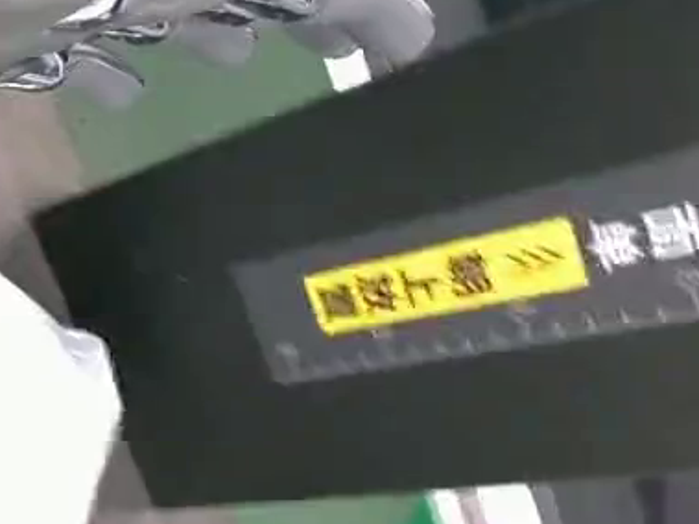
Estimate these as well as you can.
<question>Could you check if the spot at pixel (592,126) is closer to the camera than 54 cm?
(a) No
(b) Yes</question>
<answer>(b) Yes</answer>
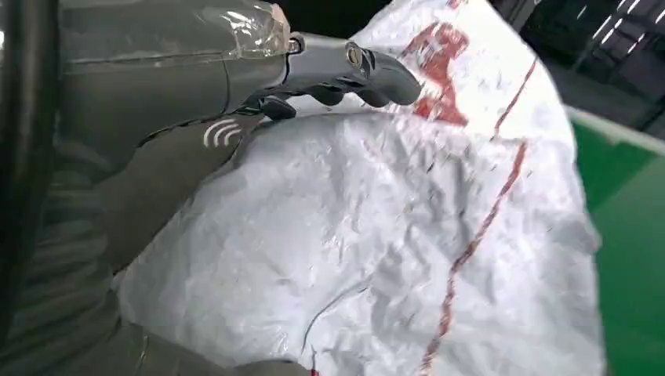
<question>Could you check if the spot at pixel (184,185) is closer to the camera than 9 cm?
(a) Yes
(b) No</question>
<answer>(b) No</answer>
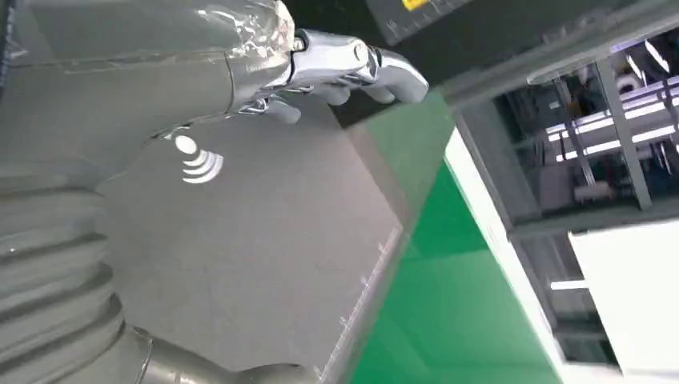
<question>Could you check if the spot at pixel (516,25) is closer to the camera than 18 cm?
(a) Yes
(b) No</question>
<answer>(b) No</answer>
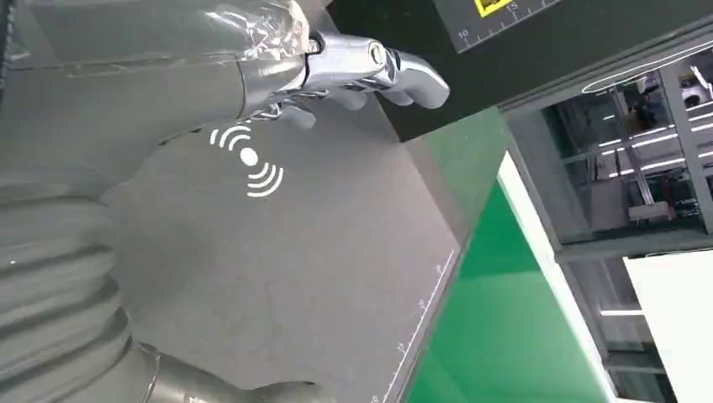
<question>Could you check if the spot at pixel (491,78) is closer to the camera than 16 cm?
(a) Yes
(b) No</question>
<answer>(b) No</answer>
